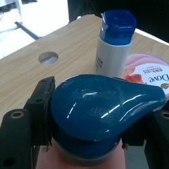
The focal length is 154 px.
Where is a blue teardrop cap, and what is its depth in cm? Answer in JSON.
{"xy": [103, 105], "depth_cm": 7.0}
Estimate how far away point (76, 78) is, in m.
0.081
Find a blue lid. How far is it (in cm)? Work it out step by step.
Pixel: (118, 29)
Opposite edges: (101, 27), (135, 27)
Apparent size = 135 - 101 = 34 px
Actual size ≈ 3.4 cm
Distance from the camera = focal length * actual size / apparent size = 154 * 3.4 / 34 = 15.4 cm
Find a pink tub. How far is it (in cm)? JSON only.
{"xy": [153, 75], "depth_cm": 23.4}
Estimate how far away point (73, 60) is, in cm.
37.1
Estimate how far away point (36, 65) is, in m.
0.365
